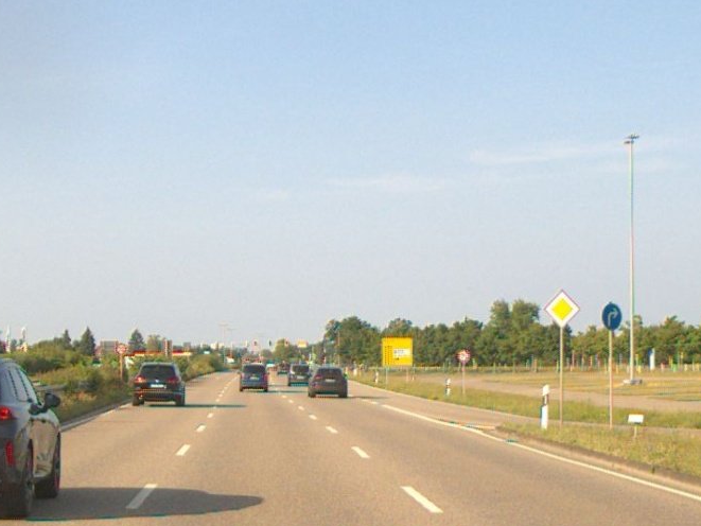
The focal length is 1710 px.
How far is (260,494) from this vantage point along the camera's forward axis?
20.5m

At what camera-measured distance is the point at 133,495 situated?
20.3 meters

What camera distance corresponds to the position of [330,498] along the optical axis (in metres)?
19.9

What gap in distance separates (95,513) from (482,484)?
6.99 metres

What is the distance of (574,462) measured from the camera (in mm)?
28354

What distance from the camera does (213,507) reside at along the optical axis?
1865cm

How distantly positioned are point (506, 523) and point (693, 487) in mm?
6434

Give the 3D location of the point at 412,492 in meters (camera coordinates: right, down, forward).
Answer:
(0.77, 2.71, 21.10)

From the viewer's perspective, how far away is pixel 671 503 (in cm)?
1981

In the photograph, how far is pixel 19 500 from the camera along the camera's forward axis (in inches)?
657

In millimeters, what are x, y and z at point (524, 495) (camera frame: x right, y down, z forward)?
(2135, 2729, 20987)

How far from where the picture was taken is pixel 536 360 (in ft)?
125

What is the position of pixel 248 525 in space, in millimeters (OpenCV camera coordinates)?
(-990, 2425, 16460)

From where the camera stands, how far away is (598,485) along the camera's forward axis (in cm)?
2300
